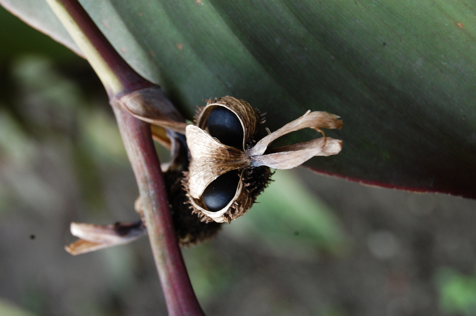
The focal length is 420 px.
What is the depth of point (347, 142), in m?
0.07
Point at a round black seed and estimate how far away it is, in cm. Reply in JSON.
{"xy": [225, 127], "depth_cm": 6.3}
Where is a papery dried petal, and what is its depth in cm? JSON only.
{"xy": [297, 125], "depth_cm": 5.6}
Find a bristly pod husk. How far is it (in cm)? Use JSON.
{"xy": [242, 156], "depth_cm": 6.1}
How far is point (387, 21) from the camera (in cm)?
6.6
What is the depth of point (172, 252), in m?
0.07
